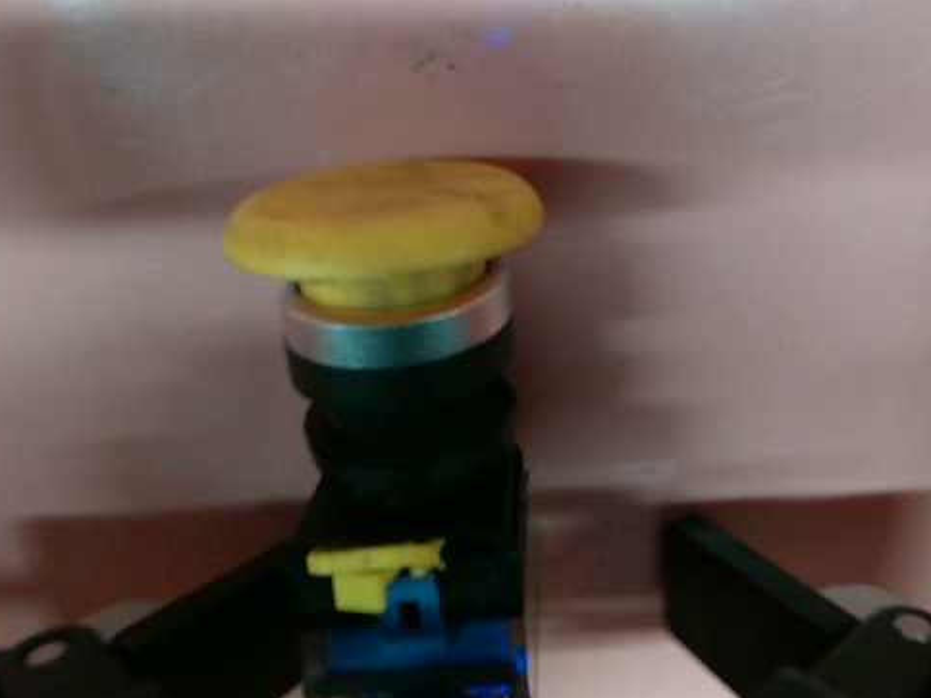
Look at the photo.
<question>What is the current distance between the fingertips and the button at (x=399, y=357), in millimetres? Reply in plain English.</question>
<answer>The button at (x=399, y=357) sits 84 mm from the gripper's fingertips.</answer>
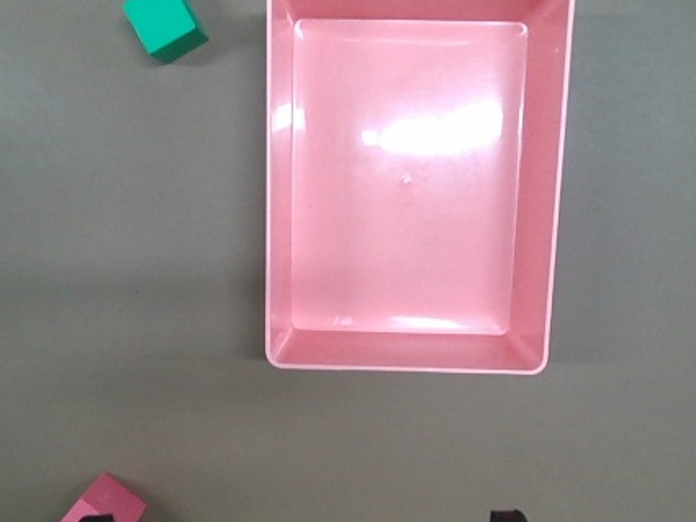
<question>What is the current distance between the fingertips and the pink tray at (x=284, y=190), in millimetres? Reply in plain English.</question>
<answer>The pink tray at (x=284, y=190) sits 449 mm from the gripper's fingertips.</answer>
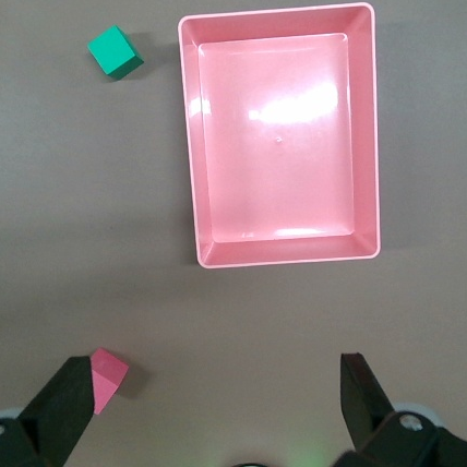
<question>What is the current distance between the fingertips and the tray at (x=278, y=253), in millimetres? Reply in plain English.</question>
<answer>The tray at (x=278, y=253) sits 437 mm from the gripper's fingertips.</answer>
